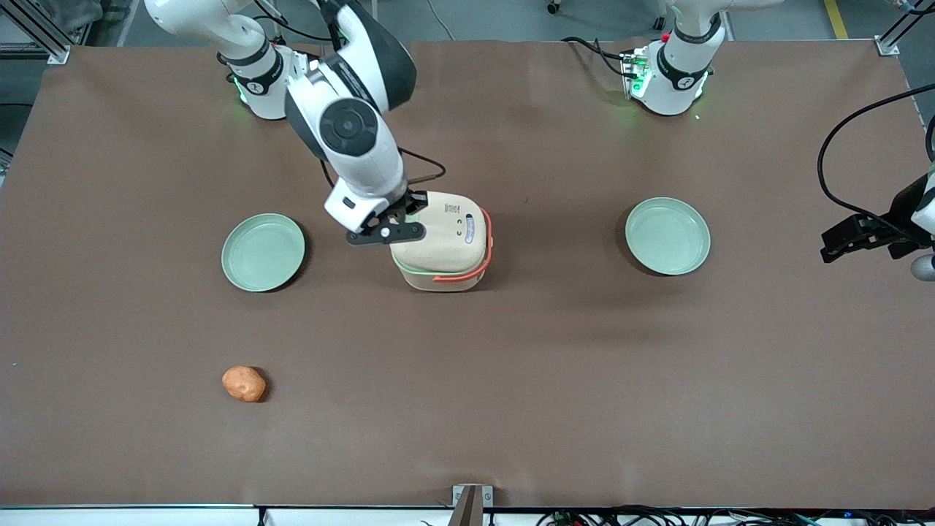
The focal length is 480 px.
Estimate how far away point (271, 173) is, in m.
1.240
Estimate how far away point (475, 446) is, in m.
0.997
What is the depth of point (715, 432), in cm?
99.7
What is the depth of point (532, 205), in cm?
119.0
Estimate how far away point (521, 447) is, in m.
0.994
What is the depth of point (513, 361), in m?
1.061
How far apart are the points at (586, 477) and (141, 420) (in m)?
0.947
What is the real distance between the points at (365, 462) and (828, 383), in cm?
99.2
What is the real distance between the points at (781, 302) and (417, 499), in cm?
91.3
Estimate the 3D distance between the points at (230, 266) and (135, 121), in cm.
54.5
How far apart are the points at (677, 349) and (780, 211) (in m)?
0.453
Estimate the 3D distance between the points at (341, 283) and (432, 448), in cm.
42.9
